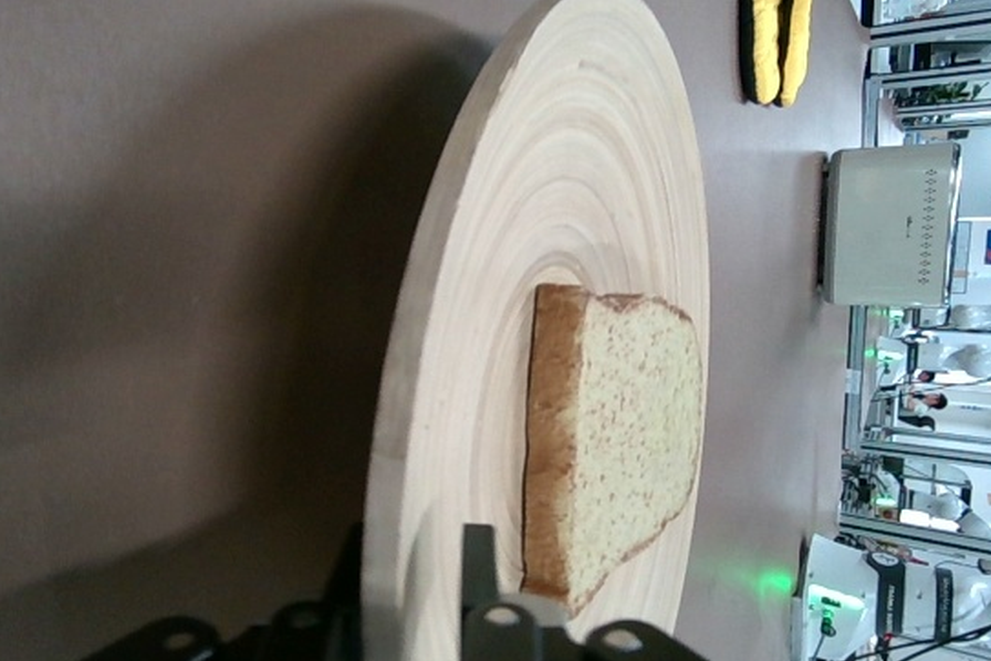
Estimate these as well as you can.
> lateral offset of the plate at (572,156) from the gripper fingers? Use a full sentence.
To line the gripper up with the plate at (572,156), it needs to move 1.8 inches to the right.
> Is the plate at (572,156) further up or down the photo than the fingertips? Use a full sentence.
In the photo, the plate at (572,156) appears further up.
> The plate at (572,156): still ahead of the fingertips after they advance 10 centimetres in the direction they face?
No
